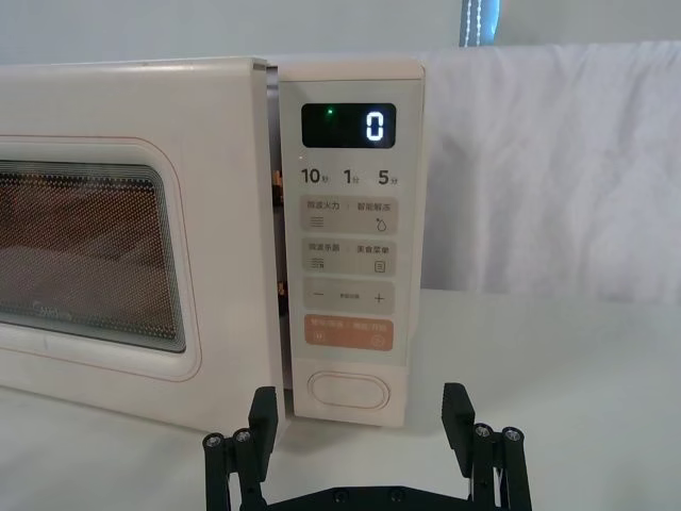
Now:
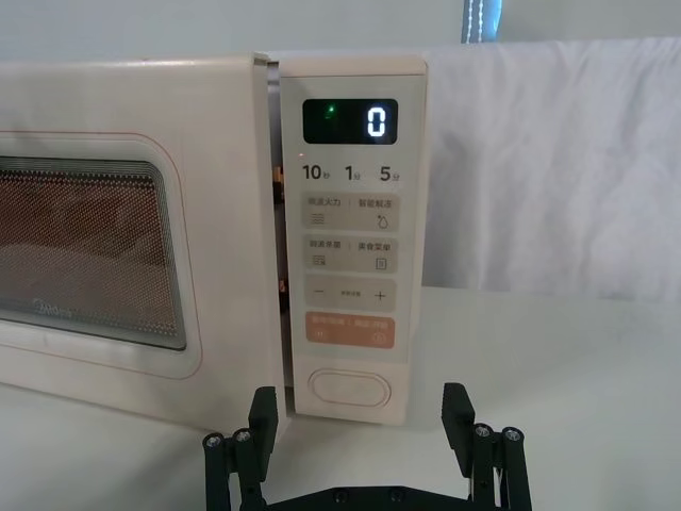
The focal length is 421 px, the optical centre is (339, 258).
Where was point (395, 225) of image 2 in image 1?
[393, 228]
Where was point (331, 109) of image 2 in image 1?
[330, 113]
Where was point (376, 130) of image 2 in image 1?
[374, 134]
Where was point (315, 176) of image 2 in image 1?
[314, 179]
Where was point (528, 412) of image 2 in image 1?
[526, 414]
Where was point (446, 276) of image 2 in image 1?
[445, 278]
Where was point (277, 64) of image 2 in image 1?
[276, 68]
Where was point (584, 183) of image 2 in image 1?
[582, 186]
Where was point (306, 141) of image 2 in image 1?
[305, 145]
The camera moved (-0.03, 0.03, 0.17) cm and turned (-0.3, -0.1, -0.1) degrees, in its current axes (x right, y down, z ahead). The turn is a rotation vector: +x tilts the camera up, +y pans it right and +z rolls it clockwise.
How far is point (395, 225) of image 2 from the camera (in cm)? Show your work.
Same point in image 1: (393, 228)
Lens distortion: small
Without the rotation = (393, 228) rotated by (0.3, 0.1, 0.1) degrees = (394, 226)
Parallax in x = 394 - 395 = -1 px, too small to triangulate
Estimated depth ~ 24.6 cm
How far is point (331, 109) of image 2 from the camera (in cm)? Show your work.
Same point in image 1: (330, 113)
Lens distortion: small
Without the rotation = (330, 113) rotated by (0.3, 0.1, 0.1) degrees = (331, 111)
Parallax in y = 111 - 109 = 2 px, too small to triangulate
Estimated depth ~ 22.9 cm
